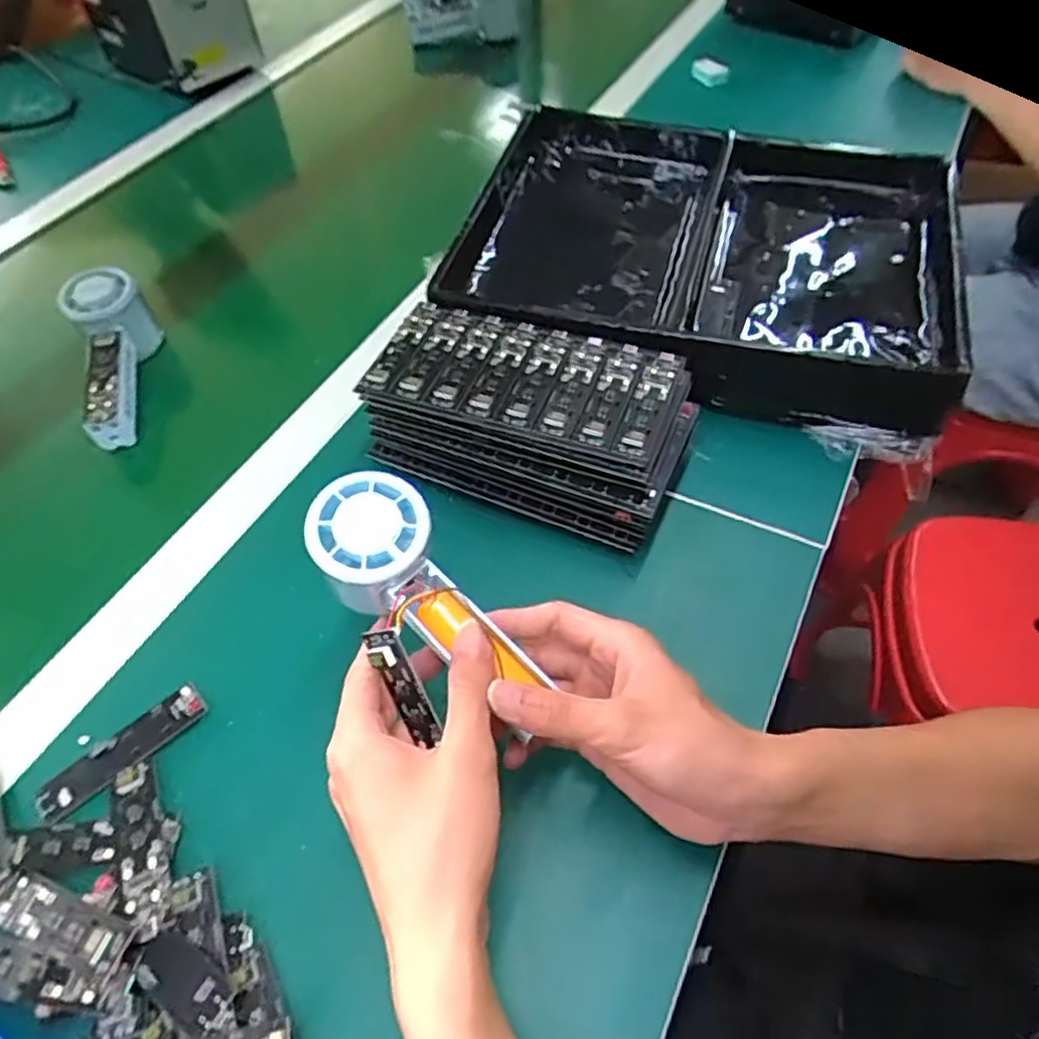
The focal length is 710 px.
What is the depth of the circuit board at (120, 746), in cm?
38.8
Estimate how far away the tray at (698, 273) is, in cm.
58.5
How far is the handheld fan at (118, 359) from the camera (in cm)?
57.0
